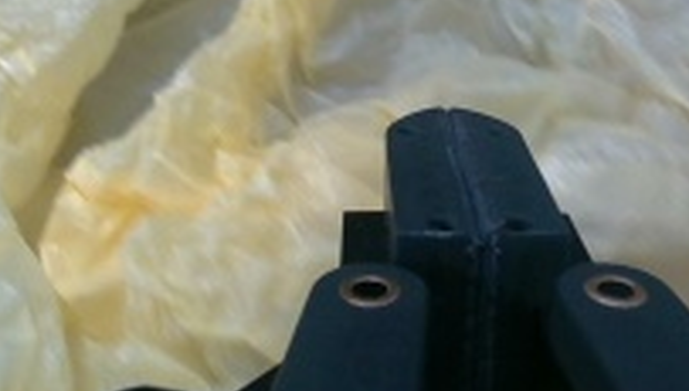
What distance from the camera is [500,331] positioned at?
83 mm

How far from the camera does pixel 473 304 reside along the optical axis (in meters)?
0.08

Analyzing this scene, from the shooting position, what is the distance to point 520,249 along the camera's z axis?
8.1cm

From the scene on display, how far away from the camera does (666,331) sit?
0.07 meters

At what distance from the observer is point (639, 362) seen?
0.207 ft

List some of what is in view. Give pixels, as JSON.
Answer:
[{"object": "bag", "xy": [225, 90]}]

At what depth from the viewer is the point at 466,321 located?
0.275 ft
